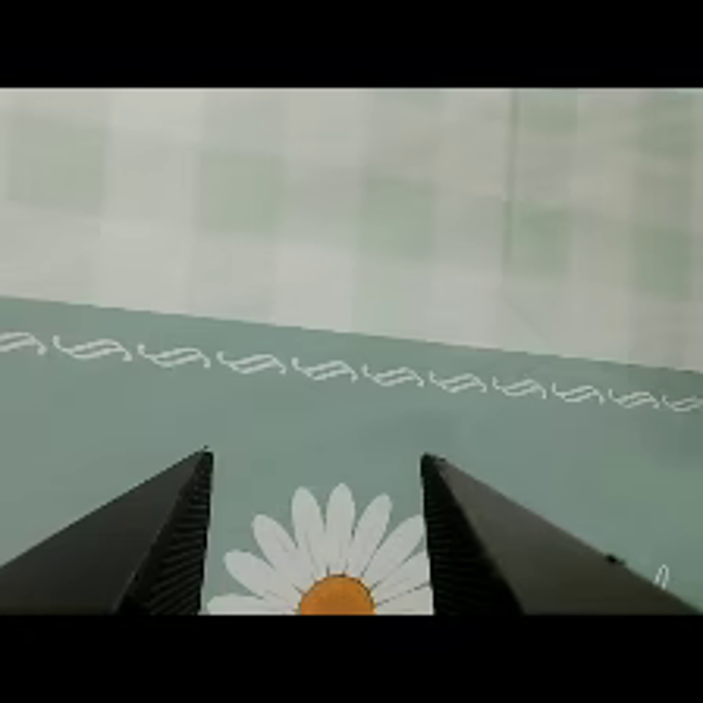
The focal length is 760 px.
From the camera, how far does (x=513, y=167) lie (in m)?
0.383

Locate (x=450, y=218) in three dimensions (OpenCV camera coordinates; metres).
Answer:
(0.060, -0.072, 0.372)

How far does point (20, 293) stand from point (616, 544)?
314 mm

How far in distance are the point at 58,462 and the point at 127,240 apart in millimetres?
99

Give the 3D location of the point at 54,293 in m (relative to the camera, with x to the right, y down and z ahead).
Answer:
(-0.114, -0.029, 0.315)

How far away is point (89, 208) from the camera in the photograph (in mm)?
321

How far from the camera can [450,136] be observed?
374mm

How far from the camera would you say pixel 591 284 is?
0.395m

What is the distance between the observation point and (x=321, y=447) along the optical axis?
347 millimetres

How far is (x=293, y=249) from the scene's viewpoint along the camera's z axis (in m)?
0.347

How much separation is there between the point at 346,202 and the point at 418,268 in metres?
0.047

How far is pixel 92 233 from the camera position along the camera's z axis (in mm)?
321

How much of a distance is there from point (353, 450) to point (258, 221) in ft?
0.374

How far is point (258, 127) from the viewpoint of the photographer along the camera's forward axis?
13.59 inches

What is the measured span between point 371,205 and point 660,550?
238 millimetres

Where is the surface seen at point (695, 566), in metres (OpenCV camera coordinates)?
(0.198, 0.109, 0.406)

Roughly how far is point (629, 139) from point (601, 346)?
114 mm

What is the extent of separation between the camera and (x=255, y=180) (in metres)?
0.343
